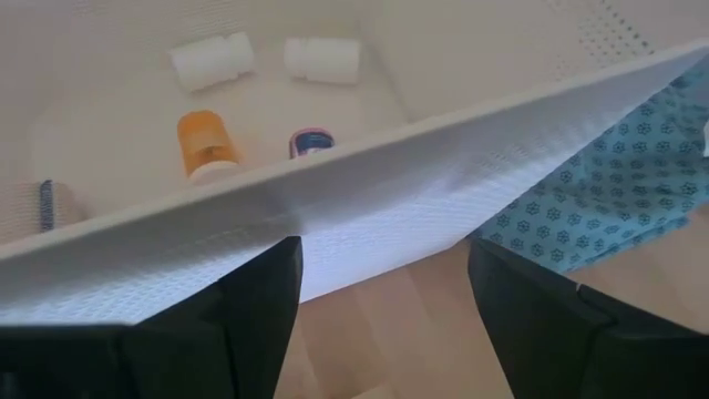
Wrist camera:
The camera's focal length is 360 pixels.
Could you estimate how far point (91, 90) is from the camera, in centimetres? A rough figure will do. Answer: Around 35 centimetres
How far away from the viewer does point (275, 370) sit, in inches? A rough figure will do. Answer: Around 3 inches
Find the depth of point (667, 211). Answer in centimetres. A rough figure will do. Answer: Around 26 centimetres
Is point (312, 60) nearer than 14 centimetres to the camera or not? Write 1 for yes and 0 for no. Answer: 0
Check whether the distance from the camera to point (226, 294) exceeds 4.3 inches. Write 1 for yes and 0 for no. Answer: 0
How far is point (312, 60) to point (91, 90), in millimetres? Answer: Around 219 millimetres
